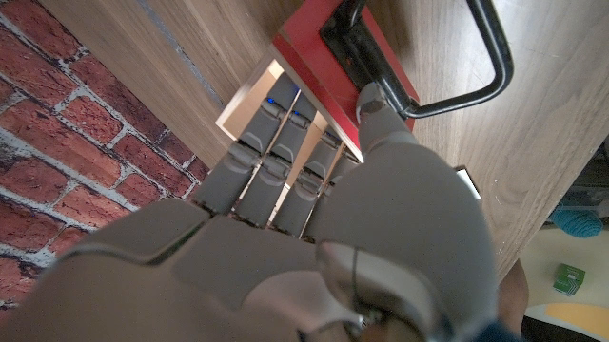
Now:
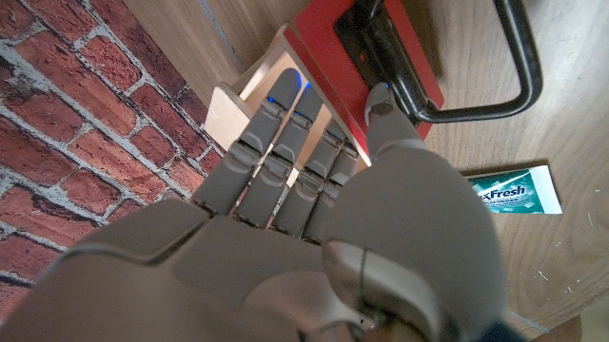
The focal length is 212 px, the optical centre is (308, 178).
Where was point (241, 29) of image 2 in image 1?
[230, 87]
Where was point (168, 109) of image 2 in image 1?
[151, 154]
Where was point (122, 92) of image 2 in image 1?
[105, 145]
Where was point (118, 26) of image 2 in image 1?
[97, 84]
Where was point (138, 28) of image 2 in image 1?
[116, 83]
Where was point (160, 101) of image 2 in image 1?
[142, 147]
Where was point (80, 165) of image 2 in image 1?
[67, 224]
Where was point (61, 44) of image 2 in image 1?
[42, 109]
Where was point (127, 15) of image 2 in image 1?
[105, 74]
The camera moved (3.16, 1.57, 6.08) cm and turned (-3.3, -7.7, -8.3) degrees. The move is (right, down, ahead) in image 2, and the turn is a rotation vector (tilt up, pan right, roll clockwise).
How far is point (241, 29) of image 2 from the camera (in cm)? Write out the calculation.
In image 1: (230, 87)
Lens distortion: small, but non-square pixels can throw off triangulation
Depth ≈ 28.0 cm
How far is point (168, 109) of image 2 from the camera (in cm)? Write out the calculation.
In image 1: (151, 154)
Lens distortion: small
Without the rotation = (151, 154) rotated by (3.3, 7.7, 8.3) degrees = (195, 125)
Disparity in x = 195 - 168 = 27 px
Pixels from centre = 195 - 308 = -113 px
Depth = (focal length * move right - pixels from centre * move ahead) / disparity = (212 * 3.16 - (-113) * 6.08) / 27 = (669.92 - (-687.04)) / 27 = 1356.96 / 27 = 50.3 cm
